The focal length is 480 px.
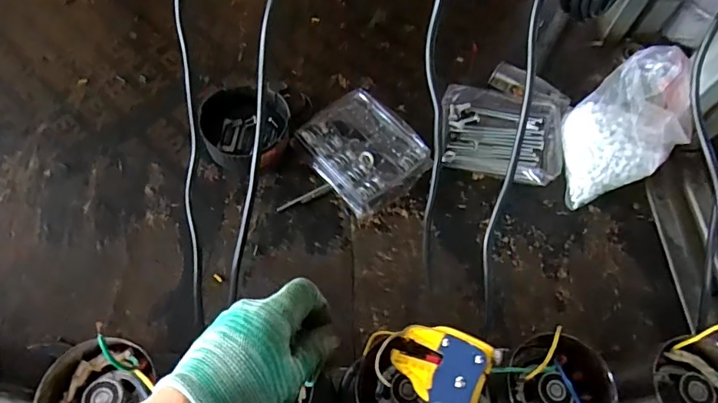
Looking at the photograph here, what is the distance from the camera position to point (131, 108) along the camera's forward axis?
72.6 cm

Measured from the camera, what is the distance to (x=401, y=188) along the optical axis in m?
0.680

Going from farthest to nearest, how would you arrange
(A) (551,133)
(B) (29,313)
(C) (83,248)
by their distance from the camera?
(A) (551,133)
(C) (83,248)
(B) (29,313)

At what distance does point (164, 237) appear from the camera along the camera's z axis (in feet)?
2.069

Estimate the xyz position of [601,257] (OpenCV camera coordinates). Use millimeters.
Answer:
(330, 77, 659)

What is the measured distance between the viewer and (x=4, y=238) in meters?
0.631

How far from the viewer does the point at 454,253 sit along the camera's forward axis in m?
0.652

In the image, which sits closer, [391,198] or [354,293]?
[354,293]

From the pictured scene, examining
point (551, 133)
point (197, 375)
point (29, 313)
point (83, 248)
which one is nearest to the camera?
point (197, 375)

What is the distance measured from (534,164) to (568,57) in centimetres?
20.6

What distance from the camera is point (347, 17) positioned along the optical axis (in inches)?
33.38

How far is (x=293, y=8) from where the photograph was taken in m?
0.836

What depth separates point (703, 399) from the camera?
42.3 centimetres

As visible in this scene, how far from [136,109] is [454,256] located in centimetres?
51.3

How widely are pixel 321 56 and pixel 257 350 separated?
23.32 inches

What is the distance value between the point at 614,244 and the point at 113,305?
656mm

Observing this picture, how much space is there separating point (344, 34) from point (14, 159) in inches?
21.02

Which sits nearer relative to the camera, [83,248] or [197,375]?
[197,375]

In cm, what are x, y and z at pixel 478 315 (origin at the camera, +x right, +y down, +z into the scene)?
(14.7, 14.0, 59.6)

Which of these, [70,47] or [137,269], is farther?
[70,47]

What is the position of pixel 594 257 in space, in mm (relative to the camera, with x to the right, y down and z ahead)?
(321, 76, 660)

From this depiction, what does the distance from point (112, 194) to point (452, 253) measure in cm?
47.1

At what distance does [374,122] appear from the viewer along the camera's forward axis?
71.6 centimetres
